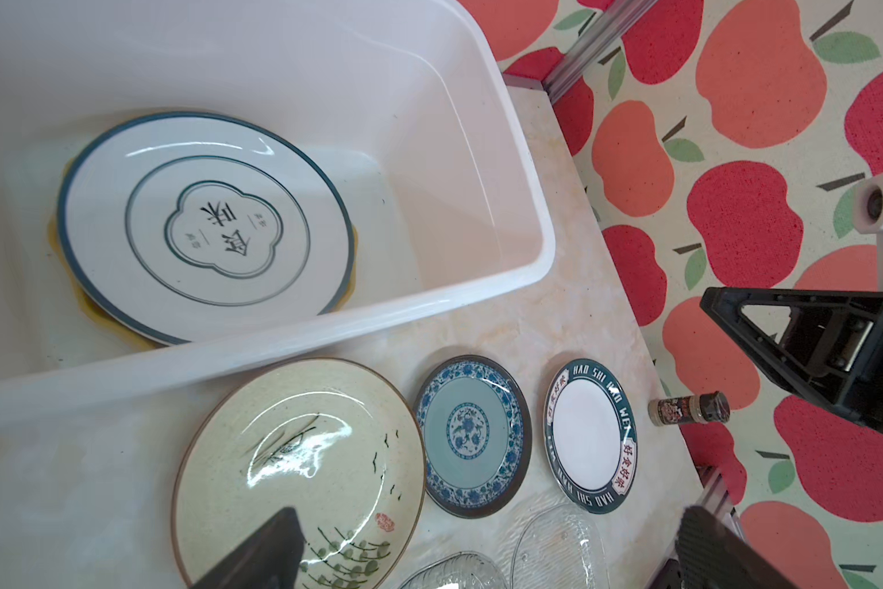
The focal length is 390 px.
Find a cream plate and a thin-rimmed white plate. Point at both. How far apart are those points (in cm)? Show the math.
Cream plate: at (310, 442), depth: about 31.7 cm
Thin-rimmed white plate: at (207, 235), depth: about 29.3 cm
Gap in the image plane: about 16.9 cm
Depth gap = 31.7 - 29.3 = 2.4 cm
Total distance = sqrt(gap in the image plane^2 + depth gap^2) = sqrt(16.9^2 + 2.4^2) = 17.1 cm
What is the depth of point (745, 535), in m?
0.691
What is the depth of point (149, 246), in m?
0.270
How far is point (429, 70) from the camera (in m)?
0.337
